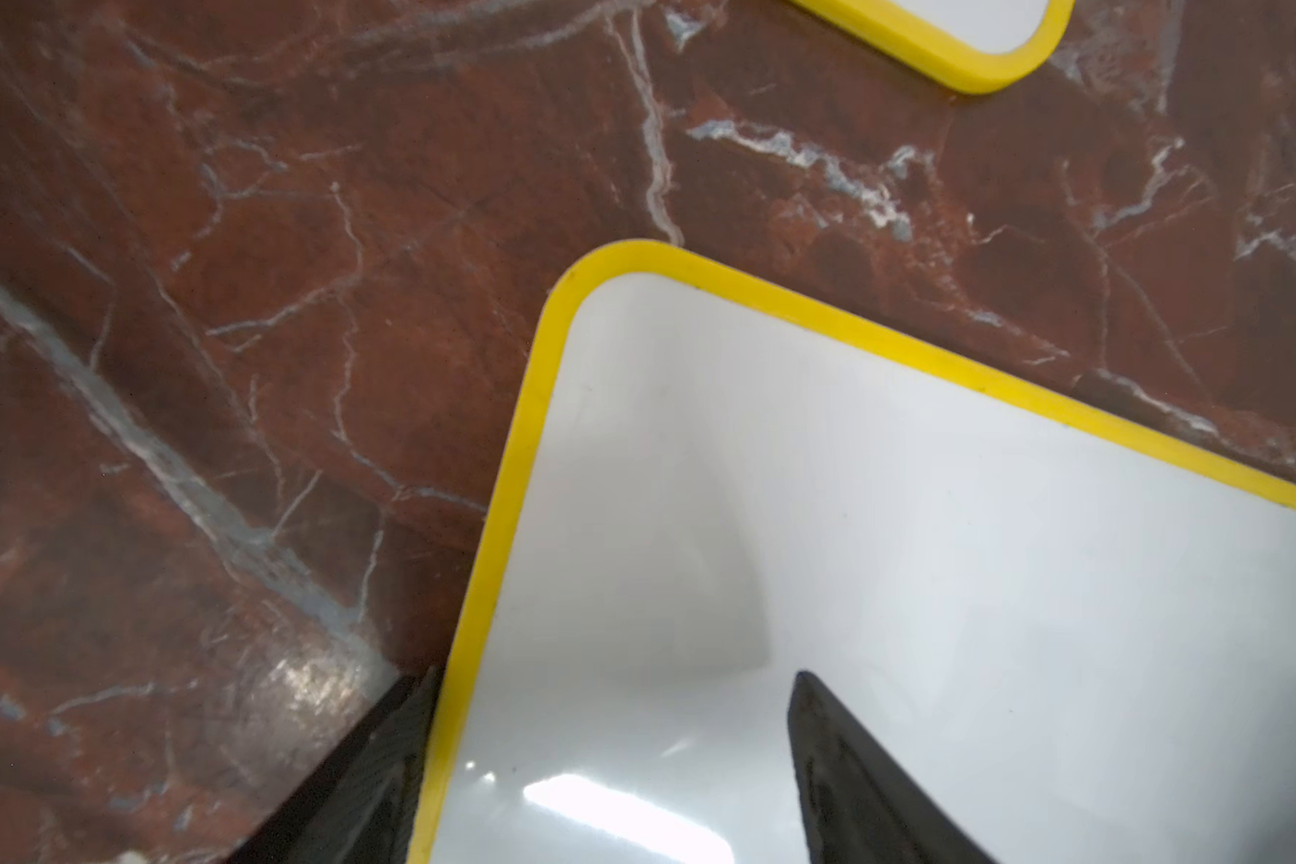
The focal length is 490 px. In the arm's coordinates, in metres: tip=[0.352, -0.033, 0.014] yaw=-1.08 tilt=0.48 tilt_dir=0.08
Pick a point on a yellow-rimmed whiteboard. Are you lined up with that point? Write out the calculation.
Yellow-rimmed whiteboard: pixel (782, 491)
Spot straight below the gripper: (595, 684)
Error right in the image ≈ 0.041 m
Error up in the image ≈ 0.036 m
Image right, in the arm's axes = (cos(yaw), sin(yaw)) = (cos(-1.08), sin(-1.08)) = (0.471, -0.882)
Image up, in the arm's axes = (-sin(yaw), cos(yaw)) = (0.882, 0.471)
Move = error right × image right + error up × image up = 0.041 × (0.471, -0.882) + 0.036 × (0.882, 0.471) = (0.051, -0.019) m
Goal = tip + move = (0.352, -0.033) + (0.051, -0.019) = (0.403, -0.052) m
Distance to move = √(0.051² + (-0.019)²) = 0.054 m
Lined up (within 0.02 m)? 0.054 ≥ 0.02, so no
